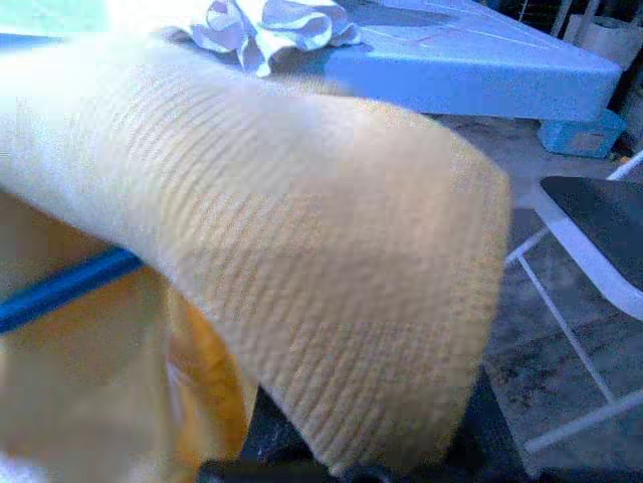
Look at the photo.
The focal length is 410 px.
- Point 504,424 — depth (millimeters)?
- About 71 mm.
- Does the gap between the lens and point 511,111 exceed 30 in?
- Nope.
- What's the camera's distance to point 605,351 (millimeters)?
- About 974 mm.
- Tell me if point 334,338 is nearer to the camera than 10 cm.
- Yep.
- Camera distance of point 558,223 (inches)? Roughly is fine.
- About 29 in.
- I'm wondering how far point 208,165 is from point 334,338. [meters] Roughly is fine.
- About 0.03 m.
